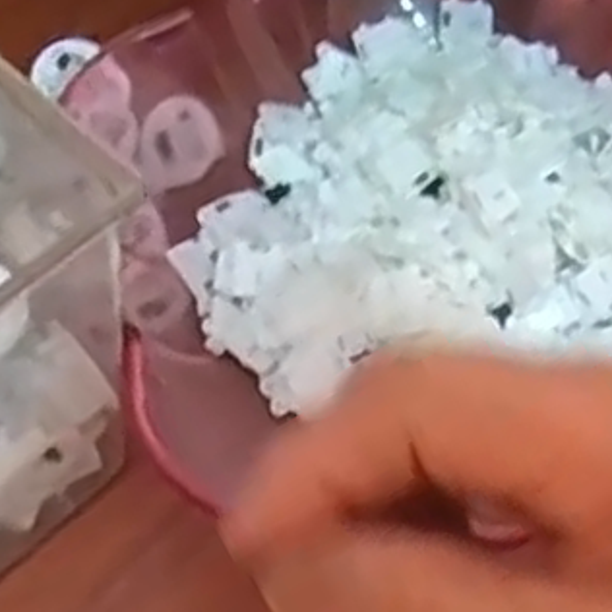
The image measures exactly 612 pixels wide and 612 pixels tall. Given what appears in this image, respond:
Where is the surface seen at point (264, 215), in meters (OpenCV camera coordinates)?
(-0.015, -0.032, 0.451)

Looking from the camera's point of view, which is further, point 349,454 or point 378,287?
point 378,287

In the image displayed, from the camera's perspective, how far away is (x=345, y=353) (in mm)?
410

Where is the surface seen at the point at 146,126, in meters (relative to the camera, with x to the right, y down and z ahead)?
(-0.060, -0.068, 0.479)

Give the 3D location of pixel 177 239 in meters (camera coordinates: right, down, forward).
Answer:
(-0.046, -0.024, 0.453)

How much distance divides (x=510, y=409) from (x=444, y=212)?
0.792 feet

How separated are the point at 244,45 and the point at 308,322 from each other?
113 mm

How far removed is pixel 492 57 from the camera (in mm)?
469

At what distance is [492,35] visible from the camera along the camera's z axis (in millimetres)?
478

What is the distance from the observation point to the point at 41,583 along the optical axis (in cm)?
39.8

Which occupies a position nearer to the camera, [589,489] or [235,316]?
[589,489]

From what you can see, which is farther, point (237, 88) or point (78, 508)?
point (237, 88)

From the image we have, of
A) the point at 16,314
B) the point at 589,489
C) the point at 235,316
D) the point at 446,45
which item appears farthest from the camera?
the point at 446,45

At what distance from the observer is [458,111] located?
44.4 centimetres

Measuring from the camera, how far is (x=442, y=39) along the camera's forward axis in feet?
1.569

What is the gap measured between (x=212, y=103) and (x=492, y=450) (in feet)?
0.967

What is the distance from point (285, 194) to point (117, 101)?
0.252 ft

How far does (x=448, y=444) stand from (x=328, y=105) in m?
0.299

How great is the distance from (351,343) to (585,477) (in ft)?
0.739

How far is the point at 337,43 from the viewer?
1.574 ft

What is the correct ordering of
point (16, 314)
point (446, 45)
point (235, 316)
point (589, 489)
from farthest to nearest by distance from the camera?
point (446, 45)
point (235, 316)
point (16, 314)
point (589, 489)

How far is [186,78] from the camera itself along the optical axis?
1.499 feet

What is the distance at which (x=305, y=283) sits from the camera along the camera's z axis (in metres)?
0.422
